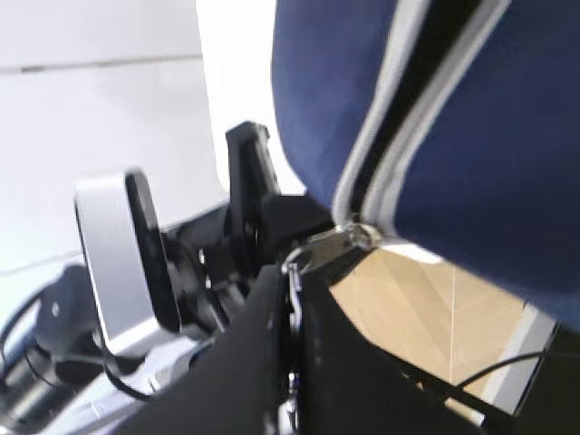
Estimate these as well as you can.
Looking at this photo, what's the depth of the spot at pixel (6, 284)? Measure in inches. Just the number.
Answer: 40.0
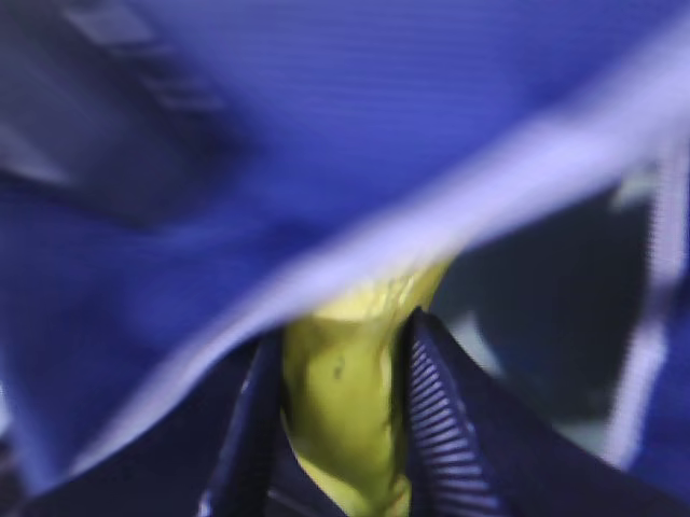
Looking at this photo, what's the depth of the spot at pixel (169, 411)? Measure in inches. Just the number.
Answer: 3.1
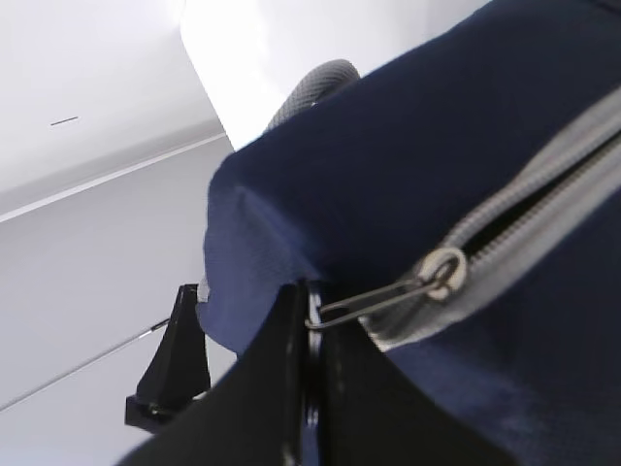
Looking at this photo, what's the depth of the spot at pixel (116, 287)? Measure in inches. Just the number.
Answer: 44.2
